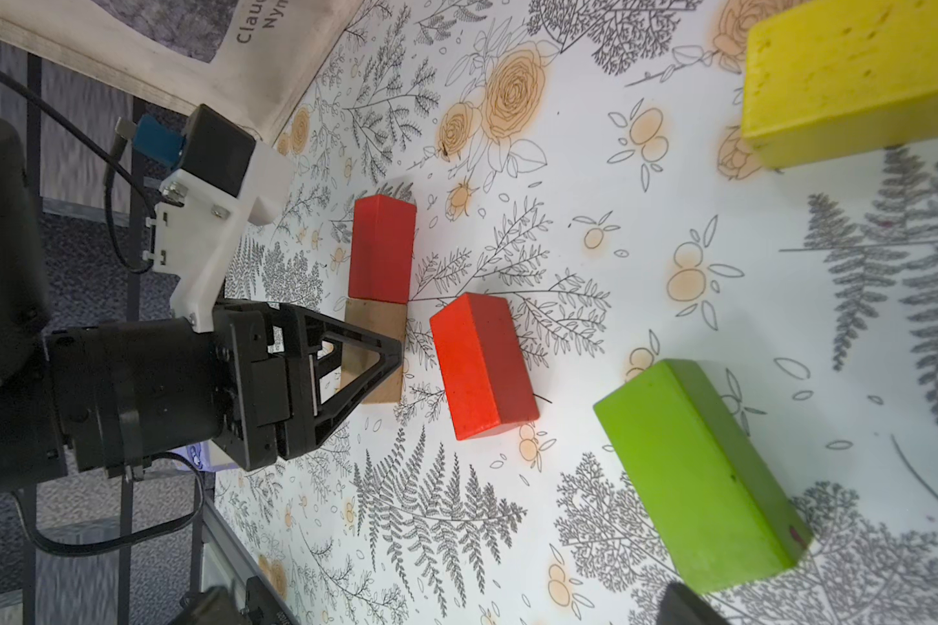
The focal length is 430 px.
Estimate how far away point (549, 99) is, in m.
0.204
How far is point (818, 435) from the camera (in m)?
0.131
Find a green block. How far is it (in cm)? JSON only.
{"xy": [694, 472], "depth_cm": 12.9}
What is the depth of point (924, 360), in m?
0.115
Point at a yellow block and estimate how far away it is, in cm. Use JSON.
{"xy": [888, 64], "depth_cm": 10.1}
